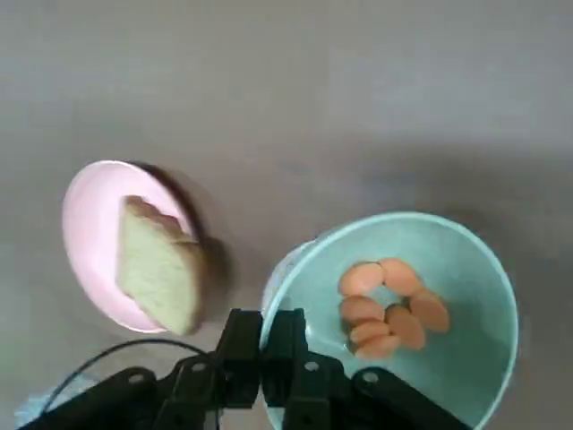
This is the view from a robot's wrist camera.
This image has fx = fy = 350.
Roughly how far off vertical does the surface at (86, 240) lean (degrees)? 65 degrees
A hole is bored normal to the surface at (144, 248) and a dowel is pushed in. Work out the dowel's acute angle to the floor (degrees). 77 degrees
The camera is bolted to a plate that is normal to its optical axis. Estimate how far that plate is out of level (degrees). 28 degrees
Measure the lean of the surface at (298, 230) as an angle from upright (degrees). 90 degrees
